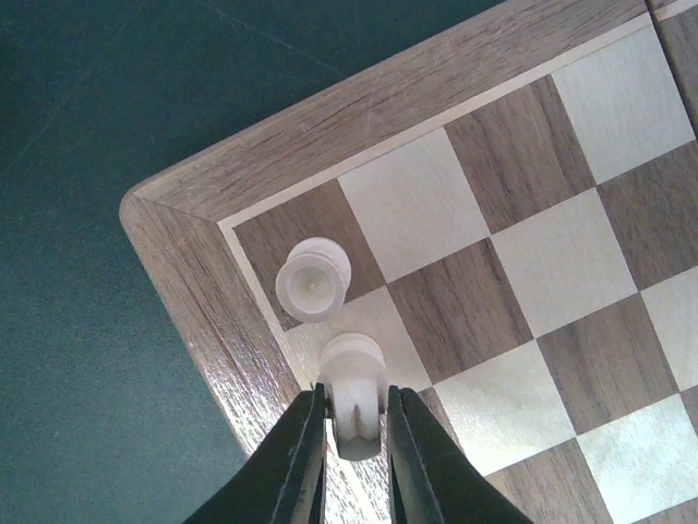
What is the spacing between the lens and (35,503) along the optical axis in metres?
0.145

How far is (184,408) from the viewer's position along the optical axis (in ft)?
0.459

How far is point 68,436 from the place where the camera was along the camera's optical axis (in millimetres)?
142

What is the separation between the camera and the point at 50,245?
5.31 inches

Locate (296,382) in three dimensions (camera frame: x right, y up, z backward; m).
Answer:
(-0.013, -0.032, -0.114)

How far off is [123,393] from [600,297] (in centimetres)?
14.7

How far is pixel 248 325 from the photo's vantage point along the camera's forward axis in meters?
0.112

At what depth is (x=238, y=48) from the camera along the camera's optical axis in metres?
0.128

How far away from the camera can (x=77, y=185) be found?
133 mm

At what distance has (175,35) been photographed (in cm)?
12.7

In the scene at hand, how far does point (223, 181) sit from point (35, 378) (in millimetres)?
98

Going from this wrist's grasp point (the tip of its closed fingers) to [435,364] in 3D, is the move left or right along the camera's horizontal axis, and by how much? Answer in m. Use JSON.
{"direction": "right", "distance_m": 0.021}

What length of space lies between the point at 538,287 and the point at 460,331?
2.3 cm

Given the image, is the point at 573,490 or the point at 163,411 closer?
the point at 573,490

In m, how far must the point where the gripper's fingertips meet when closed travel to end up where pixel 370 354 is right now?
0.014

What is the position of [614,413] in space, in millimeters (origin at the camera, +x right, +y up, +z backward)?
(73, -40, -114)

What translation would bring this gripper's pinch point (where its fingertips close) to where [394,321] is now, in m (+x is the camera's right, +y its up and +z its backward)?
(0.010, 0.018, -0.016)

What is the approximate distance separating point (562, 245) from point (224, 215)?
0.087 m

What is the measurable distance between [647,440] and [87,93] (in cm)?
19.0

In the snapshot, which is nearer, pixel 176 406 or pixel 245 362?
pixel 245 362

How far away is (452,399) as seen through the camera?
0.373 feet

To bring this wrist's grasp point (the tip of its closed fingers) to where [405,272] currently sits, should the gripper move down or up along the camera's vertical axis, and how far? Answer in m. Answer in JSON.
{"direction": "up", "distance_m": 0.031}

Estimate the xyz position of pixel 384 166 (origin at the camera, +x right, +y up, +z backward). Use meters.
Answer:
(0.010, 0.024, -0.107)

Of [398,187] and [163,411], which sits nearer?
[398,187]

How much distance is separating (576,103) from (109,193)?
13.5 centimetres
